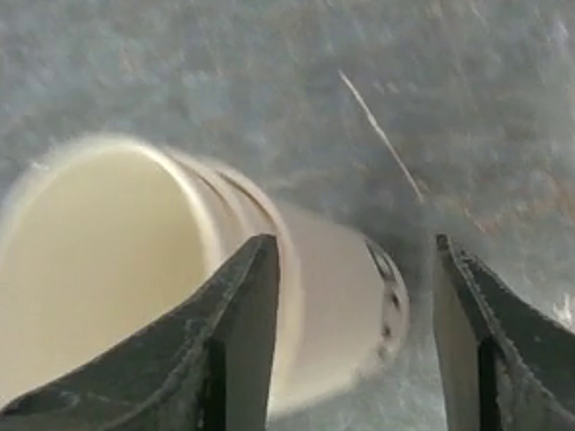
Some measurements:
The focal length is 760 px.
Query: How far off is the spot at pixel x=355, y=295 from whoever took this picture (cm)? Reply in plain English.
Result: The spot at pixel x=355, y=295 appears at a camera distance of 26.7 centimetres.
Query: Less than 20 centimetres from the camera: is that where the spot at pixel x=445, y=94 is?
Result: no
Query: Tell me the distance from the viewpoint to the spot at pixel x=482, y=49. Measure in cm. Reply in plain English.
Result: Seen from the camera, the spot at pixel x=482, y=49 lies at a depth of 29.4 centimetres.
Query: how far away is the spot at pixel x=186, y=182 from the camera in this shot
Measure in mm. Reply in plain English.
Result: The spot at pixel x=186, y=182 sits 197 millimetres from the camera.
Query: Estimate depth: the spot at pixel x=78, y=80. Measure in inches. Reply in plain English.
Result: The z-distance from the camera to the spot at pixel x=78, y=80 is 18.1 inches.
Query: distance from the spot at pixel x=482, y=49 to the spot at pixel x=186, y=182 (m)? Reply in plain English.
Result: Measured in 3D, the distance from the spot at pixel x=482, y=49 to the spot at pixel x=186, y=182 is 0.153 metres.
